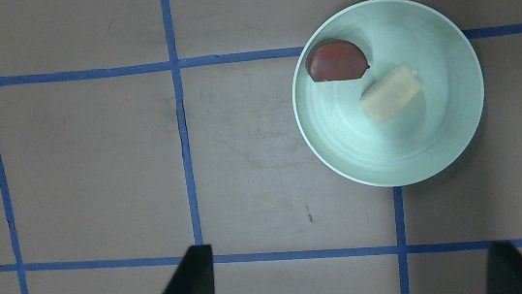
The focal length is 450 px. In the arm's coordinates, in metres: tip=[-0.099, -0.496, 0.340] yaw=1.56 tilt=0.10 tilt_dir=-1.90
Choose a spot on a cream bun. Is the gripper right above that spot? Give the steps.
Cream bun: pixel (391, 93)
Spot straight below the gripper: (355, 119)
Offset right in the image ≈ 0.040 m
Offset up in the image ≈ 0.030 m
Image right, in the arm's axes = (cos(yaw), sin(yaw)) = (cos(1.56), sin(1.56)) = (0.011, 1.000)
Image up, in the arm's axes = (-sin(yaw), cos(yaw)) = (-1.000, 0.011)
Move = offset right × image right + offset up × image up = 0.040 × (0.011, 1.000) + 0.030 × (-1.000, 0.011) = (-0.030, 0.040) m
New position = tip + move = (-0.099, -0.496) + (-0.030, 0.040) = (-0.129, -0.456) m
Distance to move = √((-0.030)² + 0.040²) = 0.050 m
Lined up (within 0.02 m)? 0.050 ≥ 0.02, so no
